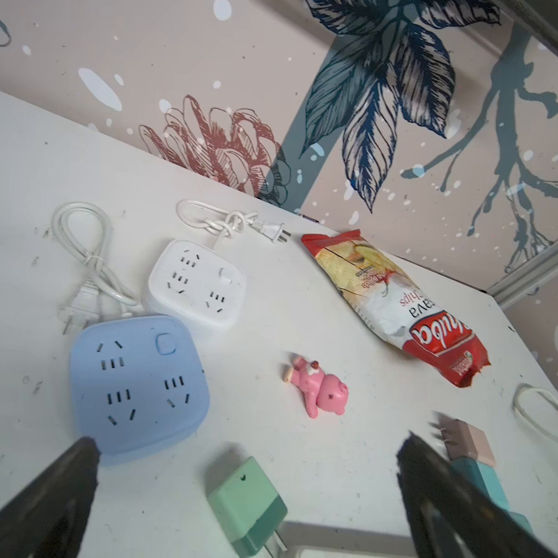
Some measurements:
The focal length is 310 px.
Q: Considering only the plug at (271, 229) and the white socket block at (197, 283), is the plug in the foreground or the background?
A: the background
Q: Coming at the plug from the side nearest the gripper: is that from the left or right in the image?
A: left
Q: Is the claim 'the white socket block at (197, 283) is nearer the camera than the plug' false?
A: no
